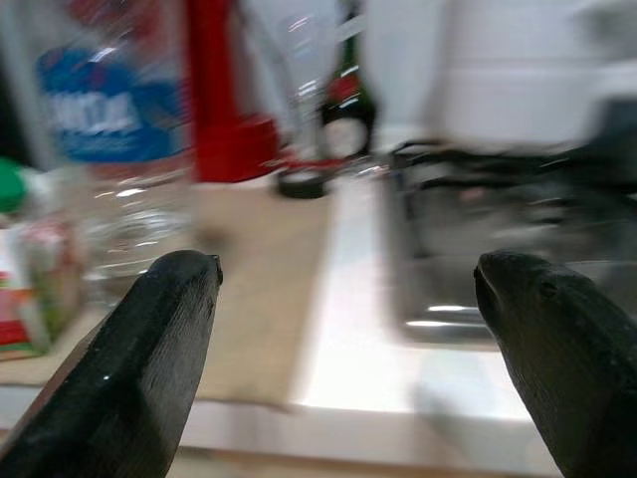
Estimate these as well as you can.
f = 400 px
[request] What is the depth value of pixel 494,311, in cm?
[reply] 9.3
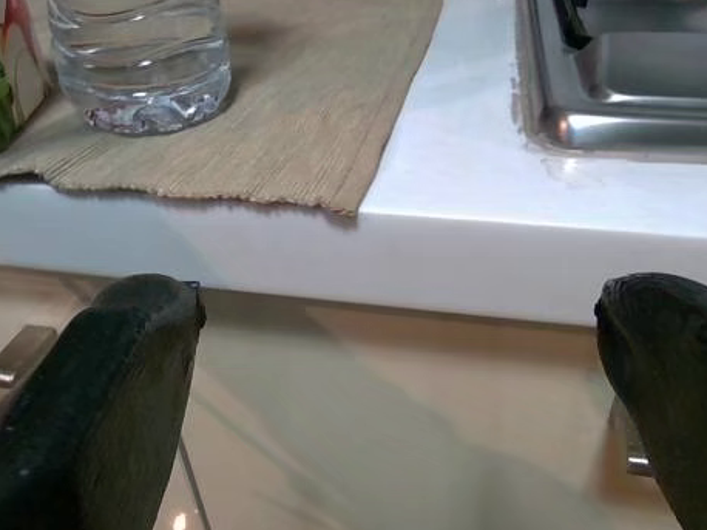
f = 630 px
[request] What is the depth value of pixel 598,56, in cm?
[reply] 23.3
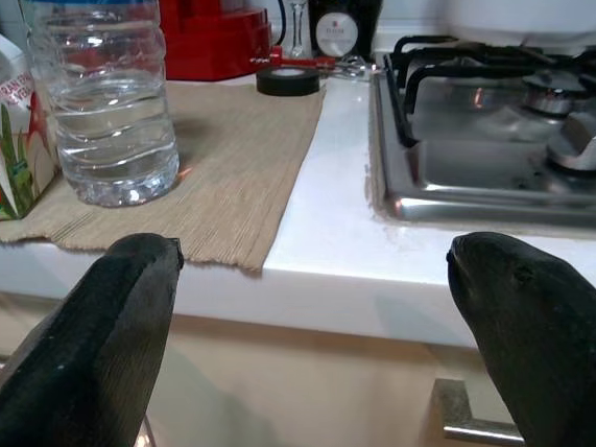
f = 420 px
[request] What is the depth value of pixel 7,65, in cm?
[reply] 21.5
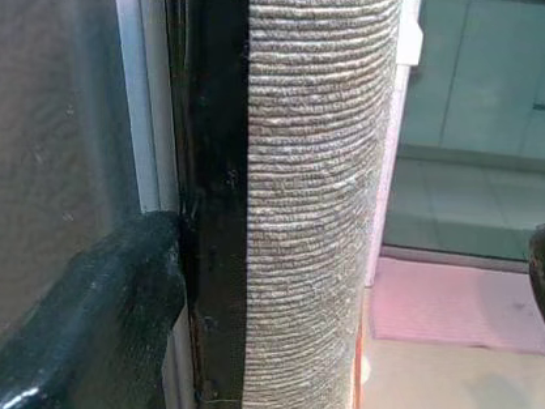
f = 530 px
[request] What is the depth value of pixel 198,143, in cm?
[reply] 8.3
